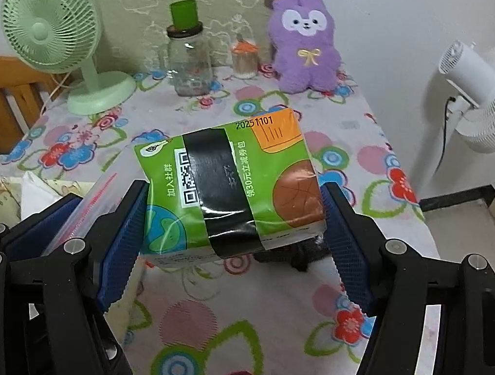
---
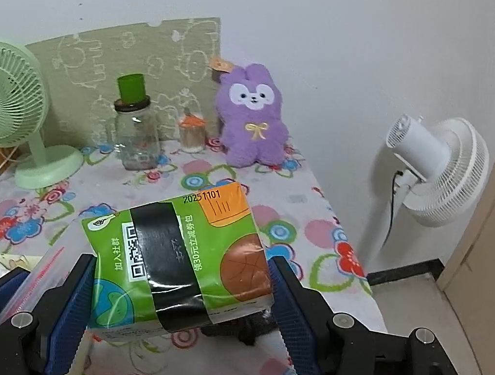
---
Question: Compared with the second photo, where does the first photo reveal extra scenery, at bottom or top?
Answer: bottom

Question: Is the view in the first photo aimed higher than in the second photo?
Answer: no

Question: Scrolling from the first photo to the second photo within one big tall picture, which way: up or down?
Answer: up

